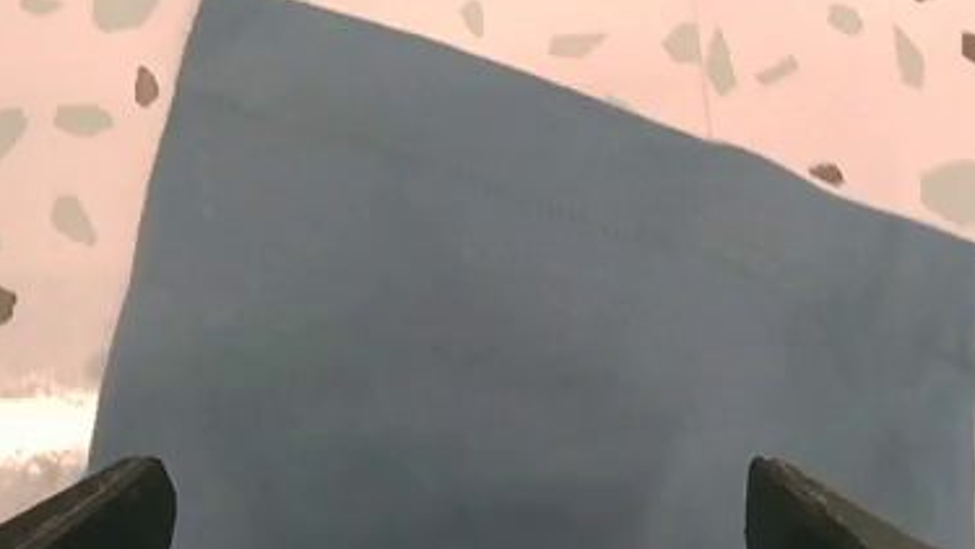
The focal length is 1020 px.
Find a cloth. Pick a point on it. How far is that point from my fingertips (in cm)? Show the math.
Where the fingertips would meet: pixel (454, 480), depth ~ 14.8 cm
Cloth: pixel (469, 342), depth ~ 21.9 cm
Forward = object depth - fingertip depth = 21.9 - 14.8 = 7.1 cm
Right of the fingertips ~ -0.1 cm
Down from the fingertips ~ -1.8 cm
Total distance = sqrt(forward**2 + right**2 + down**2) = sqrt(7.1**2 + (-0.1)**2 + (-1.8)**2) = 7.3 cm
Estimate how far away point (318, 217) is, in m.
0.217
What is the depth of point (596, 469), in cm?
22.0
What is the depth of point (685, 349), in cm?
22.5
